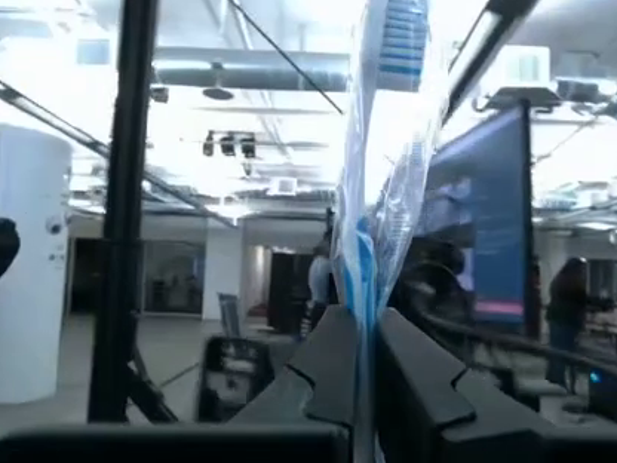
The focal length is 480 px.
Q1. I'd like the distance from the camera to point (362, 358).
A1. The estimated depth of point (362, 358) from the camera is 0.09 m.

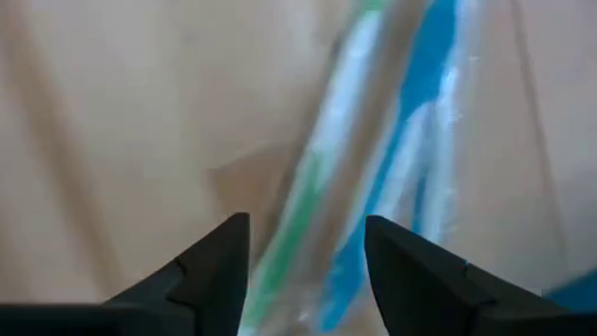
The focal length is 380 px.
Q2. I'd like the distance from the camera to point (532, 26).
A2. The estimated depth of point (532, 26) from the camera is 0.15 m.

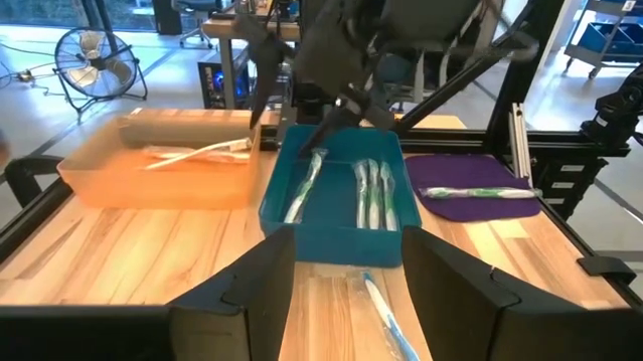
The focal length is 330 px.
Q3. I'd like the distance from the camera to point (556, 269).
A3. The estimated depth of point (556, 269) from the camera is 0.40 m.

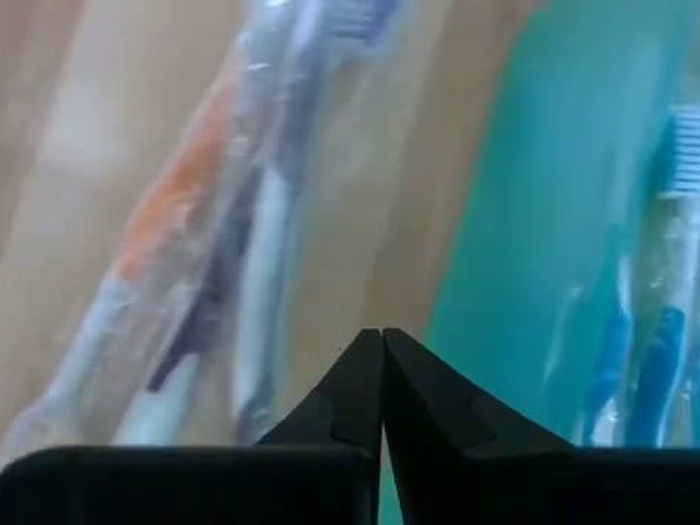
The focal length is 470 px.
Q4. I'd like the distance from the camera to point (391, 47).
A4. The estimated depth of point (391, 47) from the camera is 0.13 m.

